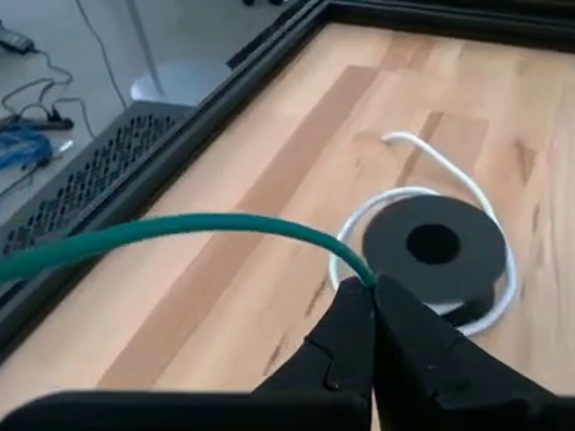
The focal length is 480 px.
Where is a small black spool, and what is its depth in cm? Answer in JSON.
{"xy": [434, 242], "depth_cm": 23.8}
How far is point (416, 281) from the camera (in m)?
0.21
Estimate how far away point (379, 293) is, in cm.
9.5
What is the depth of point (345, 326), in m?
0.08
